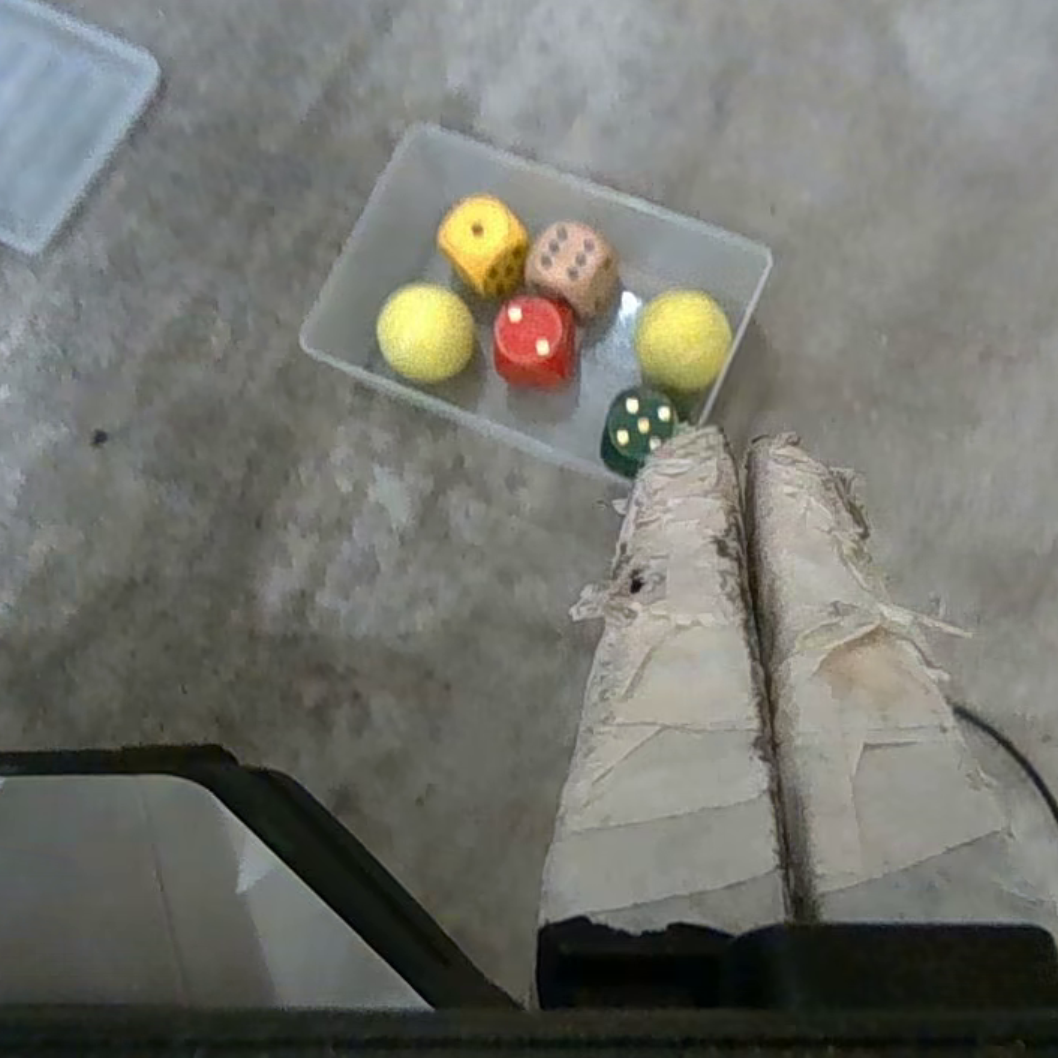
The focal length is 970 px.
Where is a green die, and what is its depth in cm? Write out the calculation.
Location: (637, 424)
Endpoints: (603, 460), (665, 395)
Size in the image = √((665 - 603)² + (460 - 395)²) = 90 px
Real size ≈ 5.8 cm
Distance = focal length · real size / size in the image = 970 · 5.8 / 90 = 62.5 cm
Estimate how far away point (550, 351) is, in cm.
63.0
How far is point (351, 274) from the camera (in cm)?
65.3
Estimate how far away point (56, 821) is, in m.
0.391
